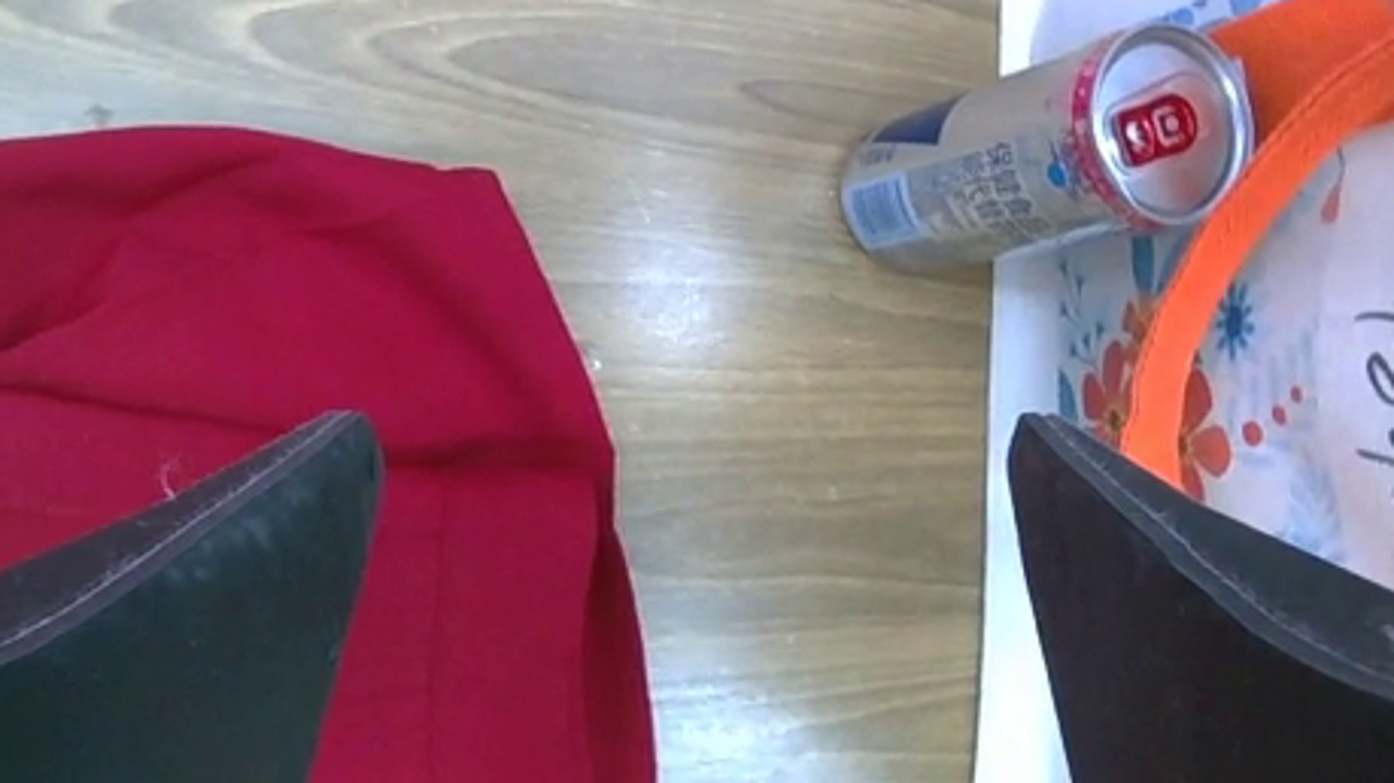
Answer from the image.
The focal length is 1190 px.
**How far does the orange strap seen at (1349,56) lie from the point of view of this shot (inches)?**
Its depth is about 10.9 in.

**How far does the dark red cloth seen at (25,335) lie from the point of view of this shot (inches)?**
Its depth is about 11.5 in.

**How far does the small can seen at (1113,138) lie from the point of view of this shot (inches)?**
Its depth is about 11.4 in.

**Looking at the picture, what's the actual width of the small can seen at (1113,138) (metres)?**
That'd be about 0.047 m.

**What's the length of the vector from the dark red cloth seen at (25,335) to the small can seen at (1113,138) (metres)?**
Roughly 0.273 m in a straight line.

